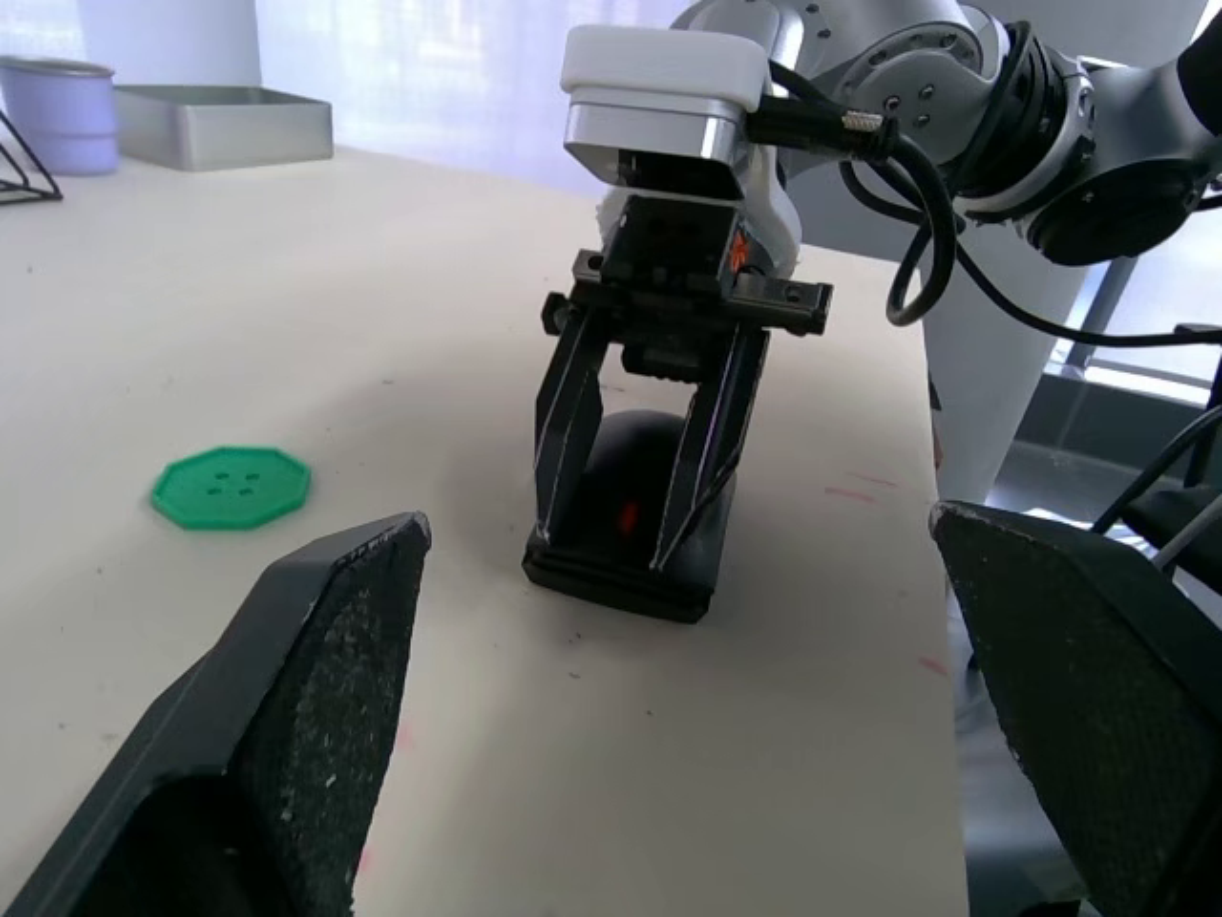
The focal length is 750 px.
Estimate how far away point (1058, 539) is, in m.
0.08
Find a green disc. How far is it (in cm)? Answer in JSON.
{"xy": [231, 486], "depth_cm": 25.4}
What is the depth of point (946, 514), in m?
0.10
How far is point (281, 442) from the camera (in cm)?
28.9
